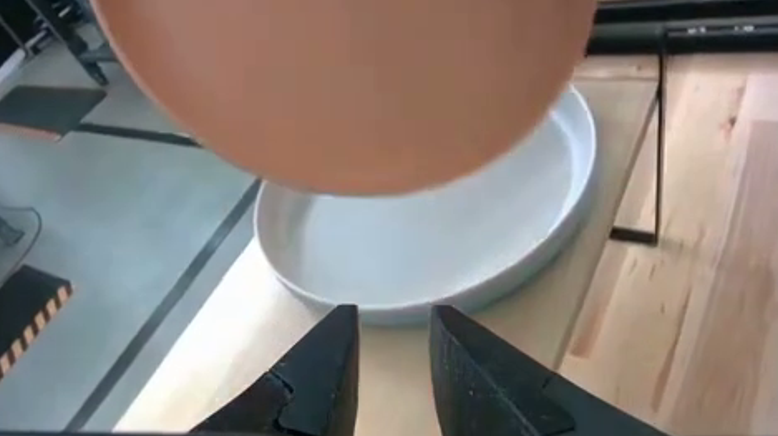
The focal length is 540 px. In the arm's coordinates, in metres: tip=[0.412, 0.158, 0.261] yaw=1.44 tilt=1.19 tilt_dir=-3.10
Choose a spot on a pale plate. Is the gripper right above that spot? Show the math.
Pale plate: at (448, 241)
Where the gripper would land: below the image
Offset right in the image ≈ -0.004 m
Offset up in the image ≈ 0.134 m
Image right, in the arm's axes = (cos(yaw), sin(yaw)) = (cos(1.44), sin(1.44)) = (0.130, 0.991)
Image up, in the arm's axes = (-sin(yaw), cos(yaw)) = (-0.991, 0.130)
Move = offset right * image right + offset up * image up = -0.004 * (0.130, 0.991) + 0.134 * (-0.991, 0.130) = (-0.133, 0.013) m
Goal = tip + move = (0.412, 0.158) + (-0.133, 0.013) = (0.279, 0.171) m
Length of the move = sqrt((-0.133)^2 + 0.013^2) = 0.134 m
Lined up (within 0.02 m)? 0.134 >= 0.02, so no
